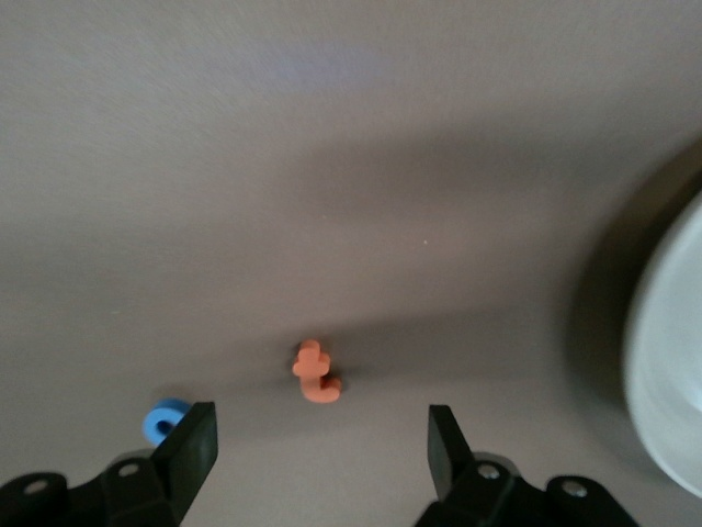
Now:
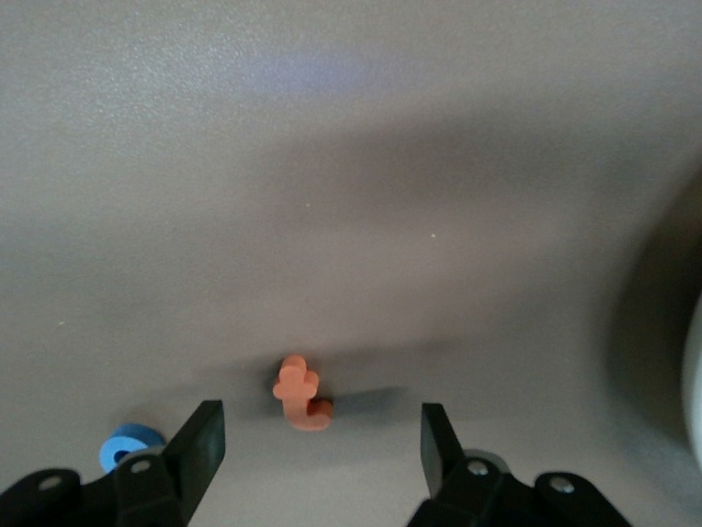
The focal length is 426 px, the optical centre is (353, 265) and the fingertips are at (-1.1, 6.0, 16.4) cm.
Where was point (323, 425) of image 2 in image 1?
[333, 397]
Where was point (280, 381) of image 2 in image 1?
[298, 361]
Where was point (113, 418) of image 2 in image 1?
[154, 394]
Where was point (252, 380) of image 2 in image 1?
[274, 359]
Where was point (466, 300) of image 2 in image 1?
[454, 286]
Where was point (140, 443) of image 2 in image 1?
[179, 413]
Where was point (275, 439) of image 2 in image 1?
[294, 408]
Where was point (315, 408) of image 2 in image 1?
[327, 383]
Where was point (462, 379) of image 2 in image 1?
[449, 352]
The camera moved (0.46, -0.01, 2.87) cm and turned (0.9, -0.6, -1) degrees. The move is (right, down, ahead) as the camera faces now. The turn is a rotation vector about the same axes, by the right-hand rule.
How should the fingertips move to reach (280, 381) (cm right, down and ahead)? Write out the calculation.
In image 1: (298, 361)
Lens distortion: small
With the camera's turn undone = (298, 361) rotated by (-0.9, 0.6, 1) degrees = (301, 367)
Shift in x = 301 - 280 = 21 px
Pixels from centre = 301 - 353 = -52 px
Depth = (focal length * move right - pixels from centre * move ahead) / shift = (426 * 0.46 - (-52) * 2.87) / 21 = (195.96 - (-149.24)) / 21 = 345.2 / 21 = 16.4 cm
Right of the camera = (x - centre x) * depth / focal length = (280 - 353) * 16.4 / 426 = -2.8 cm
Down from the camera = (y - centre y) * depth / focal length = (381 - 265) * 16.4 / 426 = 4.5 cm
Offset = (right, down, depth) - fingertips = (-2.8, 4.5, 16.4) - (-1.1, 6.0, 16.4) = (-1.7, -1.5, 0.0) cm
Between the fingers? maybe
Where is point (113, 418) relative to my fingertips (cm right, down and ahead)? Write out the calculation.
In image 1: (154, 394)
Lens distortion: small
With the camera's turn undone = (154, 394) rotated by (-0.9, 0.6, 1) degrees = (156, 397)
Shift in x = 156 - 113 = 43 px
Pixels from centre = 156 - 353 = -197 px
Depth = (focal length * move right - pixels from centre * move ahead) / shift = (426 * 0.46 - (-197) * 2.87) / 43 = (195.96 - (-565.39)) / 43 = 761.35 / 43 = 17.7 cm
Right of the camera ≈ -10.1 cm
Down from the camera ≈ 6.5 cm
Offset = (right, down, depth) - fingertips = (-10.1, 6.5, 17.7) - (-1.1, 6.0, 16.4) = (-9.0, 0.5, 1.3) cm
Between the fingers? no
